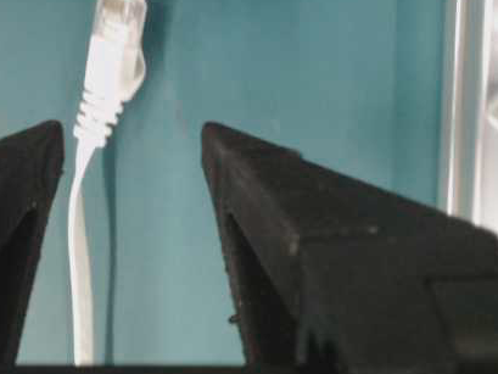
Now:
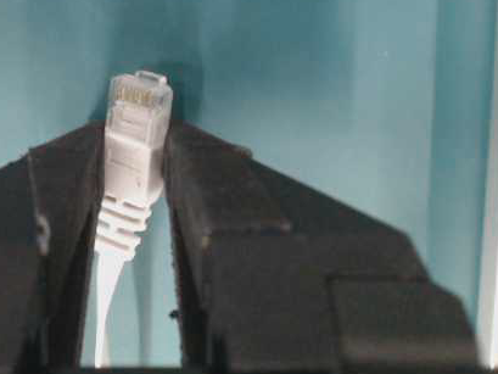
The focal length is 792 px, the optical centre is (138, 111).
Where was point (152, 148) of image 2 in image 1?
[129, 35]
